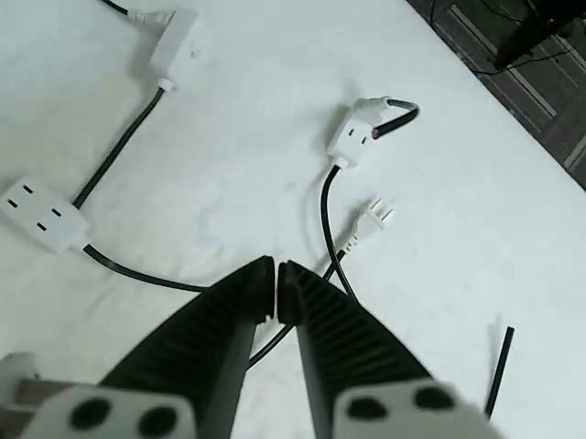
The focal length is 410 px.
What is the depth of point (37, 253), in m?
0.28
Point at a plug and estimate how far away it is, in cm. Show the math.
Position in the image: (51, 221)
Edges: (32, 237), (59, 197)
Span in pixels = sqrt((59 - 32)**2 + (237 - 197)**2) = 48 px
Physical span ~ 2.9 cm
Depth = focal length * physical span / span in pixels = 410 * 2.9 / 48 = 24.8 cm
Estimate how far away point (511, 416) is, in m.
0.32
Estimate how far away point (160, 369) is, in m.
0.09
